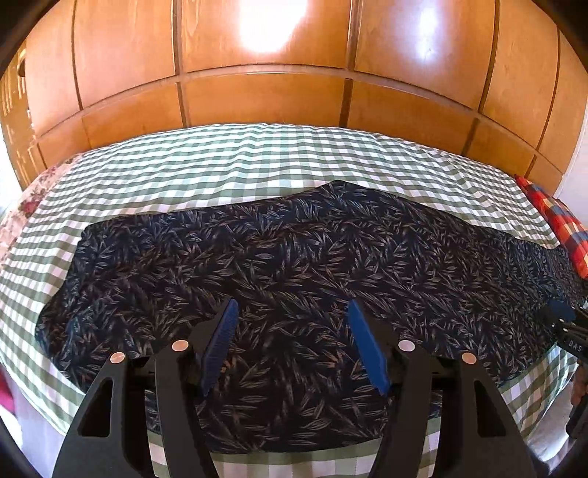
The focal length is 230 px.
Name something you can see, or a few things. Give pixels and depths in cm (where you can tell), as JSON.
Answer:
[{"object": "green-and-white checked sheet", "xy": [235, 166], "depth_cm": 31.3}, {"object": "floral cloth", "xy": [25, 209]}]

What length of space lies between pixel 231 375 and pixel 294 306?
0.217ft

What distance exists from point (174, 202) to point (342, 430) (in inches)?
11.39

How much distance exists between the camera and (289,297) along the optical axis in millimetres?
165

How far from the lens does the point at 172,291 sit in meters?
0.156

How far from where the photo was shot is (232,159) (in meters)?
0.329

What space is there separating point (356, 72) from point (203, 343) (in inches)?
22.05

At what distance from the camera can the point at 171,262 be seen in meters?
0.182

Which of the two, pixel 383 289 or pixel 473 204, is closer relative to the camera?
pixel 383 289

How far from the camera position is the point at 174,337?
126mm

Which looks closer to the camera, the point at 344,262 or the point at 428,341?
the point at 428,341

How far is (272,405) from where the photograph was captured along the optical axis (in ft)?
0.354

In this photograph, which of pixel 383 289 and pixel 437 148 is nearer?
pixel 383 289

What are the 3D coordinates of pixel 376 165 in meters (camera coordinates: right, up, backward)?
(0.136, 0.133, -0.337)

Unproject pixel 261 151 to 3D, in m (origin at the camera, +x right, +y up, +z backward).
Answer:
(-0.052, 0.155, -0.345)

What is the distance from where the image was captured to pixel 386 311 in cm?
16.1

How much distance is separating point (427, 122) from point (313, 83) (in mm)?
310

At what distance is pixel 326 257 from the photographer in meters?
0.194
